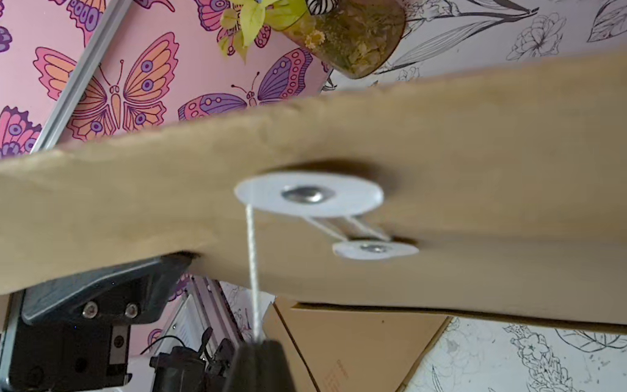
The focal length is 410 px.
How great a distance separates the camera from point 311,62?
0.851 meters

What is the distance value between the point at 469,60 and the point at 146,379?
0.570 meters

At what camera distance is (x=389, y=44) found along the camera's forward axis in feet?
2.188

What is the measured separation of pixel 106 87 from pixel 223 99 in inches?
8.65

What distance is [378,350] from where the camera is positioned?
0.498m

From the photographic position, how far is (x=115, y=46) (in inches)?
25.96

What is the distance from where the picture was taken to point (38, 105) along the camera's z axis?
0.640 metres

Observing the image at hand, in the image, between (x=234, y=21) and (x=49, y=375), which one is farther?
(x=234, y=21)

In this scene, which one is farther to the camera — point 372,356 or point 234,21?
point 234,21

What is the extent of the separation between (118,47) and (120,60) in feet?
0.073

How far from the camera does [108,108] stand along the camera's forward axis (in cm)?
69.3

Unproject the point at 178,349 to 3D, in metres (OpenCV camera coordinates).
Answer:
(-0.188, 0.192, 0.576)

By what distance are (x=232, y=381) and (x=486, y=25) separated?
0.577 metres

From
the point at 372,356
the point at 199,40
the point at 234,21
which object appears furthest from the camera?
the point at 199,40

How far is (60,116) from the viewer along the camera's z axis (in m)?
0.644

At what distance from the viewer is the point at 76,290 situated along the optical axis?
0.172m

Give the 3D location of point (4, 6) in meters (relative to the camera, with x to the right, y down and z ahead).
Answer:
(-0.494, -0.281, 0.565)

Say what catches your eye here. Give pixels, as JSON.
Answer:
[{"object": "string", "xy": [253, 275]}, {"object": "round washer", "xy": [306, 193]}]
